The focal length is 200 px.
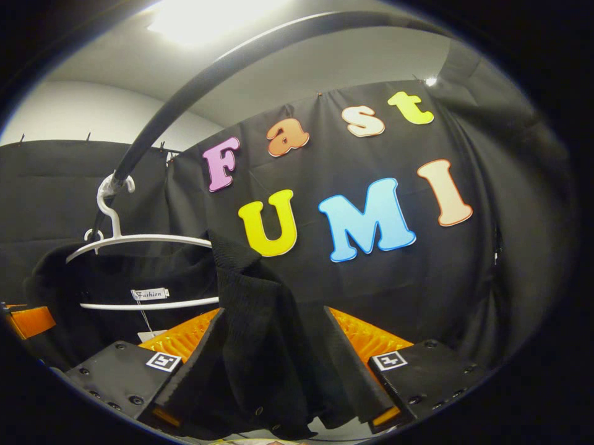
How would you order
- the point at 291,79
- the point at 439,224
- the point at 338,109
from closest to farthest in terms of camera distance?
the point at 439,224 → the point at 338,109 → the point at 291,79

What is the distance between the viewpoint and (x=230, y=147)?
40.10 inches

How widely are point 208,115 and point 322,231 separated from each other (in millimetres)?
3344

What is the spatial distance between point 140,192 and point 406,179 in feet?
4.92

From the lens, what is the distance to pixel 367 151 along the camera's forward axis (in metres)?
0.78

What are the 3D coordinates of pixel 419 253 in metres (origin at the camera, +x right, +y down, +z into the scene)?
(0.467, 0.126, 0.639)

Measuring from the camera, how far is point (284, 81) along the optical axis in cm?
214.5

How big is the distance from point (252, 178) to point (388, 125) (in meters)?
0.75

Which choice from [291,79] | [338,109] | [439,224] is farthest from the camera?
[291,79]

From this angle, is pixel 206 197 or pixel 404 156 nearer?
pixel 404 156

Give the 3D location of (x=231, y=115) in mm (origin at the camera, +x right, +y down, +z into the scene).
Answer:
(-1076, -2150, 2851)

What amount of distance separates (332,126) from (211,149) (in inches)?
29.08

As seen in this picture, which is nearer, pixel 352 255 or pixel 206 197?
pixel 352 255

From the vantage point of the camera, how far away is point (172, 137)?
7.284 ft

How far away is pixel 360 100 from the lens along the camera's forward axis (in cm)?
83.3

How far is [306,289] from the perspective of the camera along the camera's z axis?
76.6cm

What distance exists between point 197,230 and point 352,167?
2.975 feet

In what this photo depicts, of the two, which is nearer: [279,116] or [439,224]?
[439,224]

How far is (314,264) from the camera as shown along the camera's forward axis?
0.78 metres

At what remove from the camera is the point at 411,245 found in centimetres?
65.4

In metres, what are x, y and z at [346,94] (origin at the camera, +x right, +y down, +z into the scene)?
(0.302, -0.814, 0.866)

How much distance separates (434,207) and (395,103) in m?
0.65

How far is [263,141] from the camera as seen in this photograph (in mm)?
973
